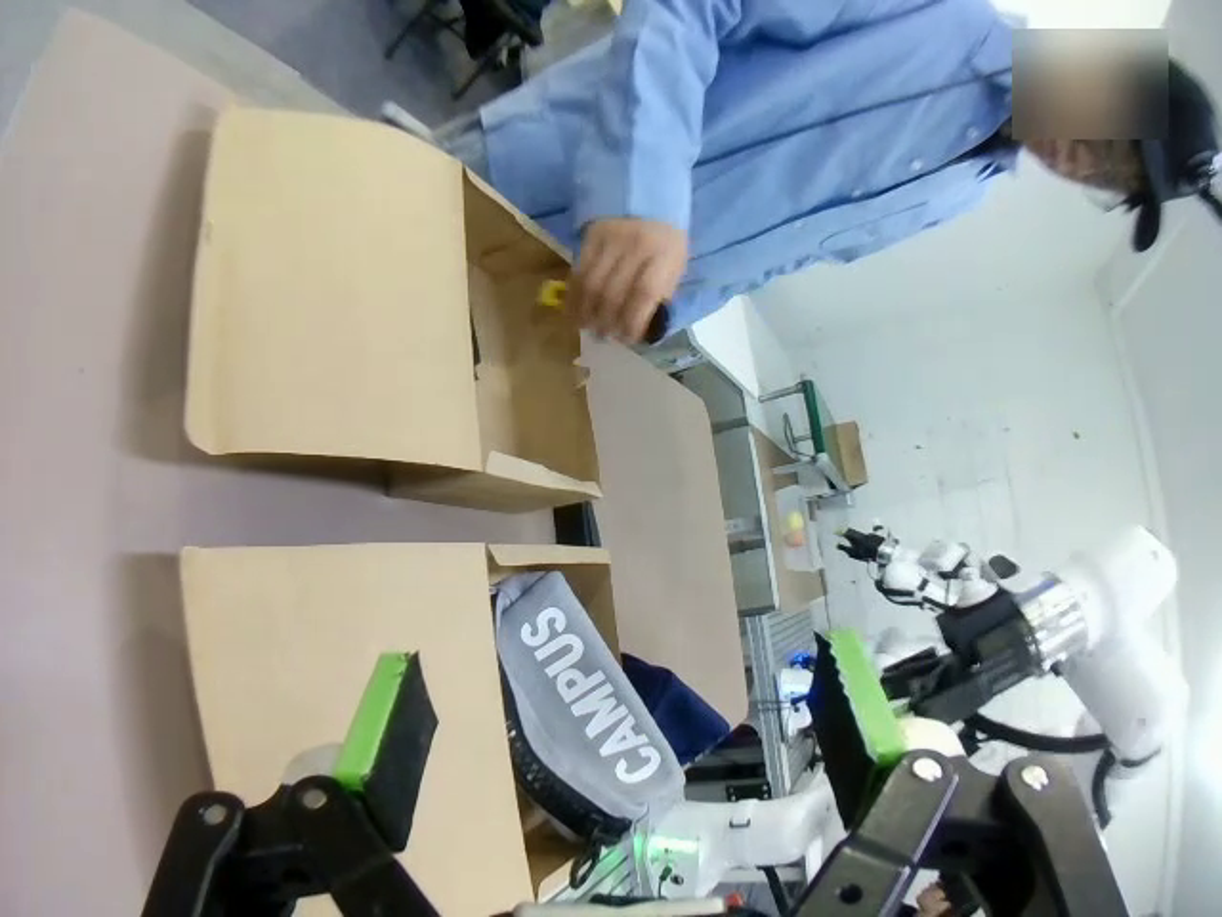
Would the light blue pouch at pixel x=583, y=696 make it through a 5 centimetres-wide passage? Nope.
